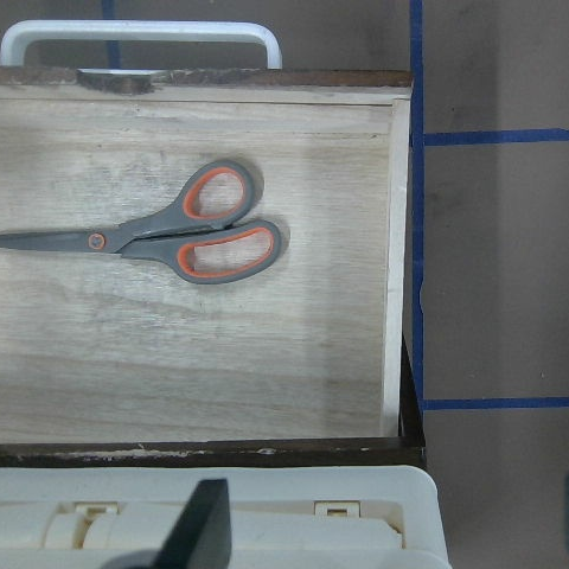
Operator check: the white bar handle at x=26, y=32 left or right of TCP?
left
by how far is the white bar handle at x=26, y=32 above or below the gripper axis in the wrist cam image
Answer in inches. Don't use digits.
up: seven inches
Along the tool's pointing axis, how far past the tip is the white bar handle at x=26, y=32 (inches)? Don't use digits.
seven inches
